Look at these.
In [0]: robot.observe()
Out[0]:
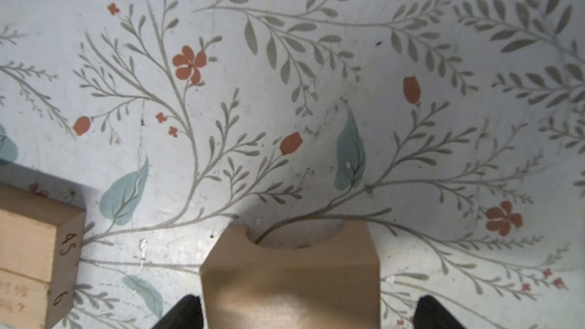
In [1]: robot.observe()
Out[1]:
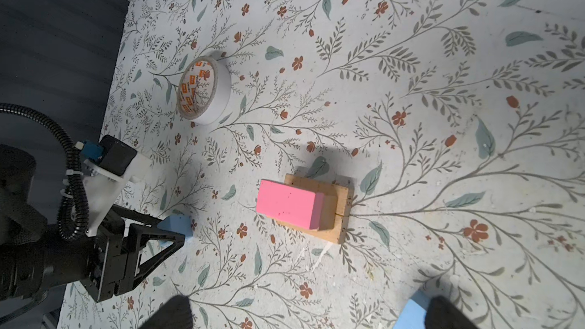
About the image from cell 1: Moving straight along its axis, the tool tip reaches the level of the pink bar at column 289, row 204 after 12.8 cm.
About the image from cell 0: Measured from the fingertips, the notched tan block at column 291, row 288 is 0.9 cm away.
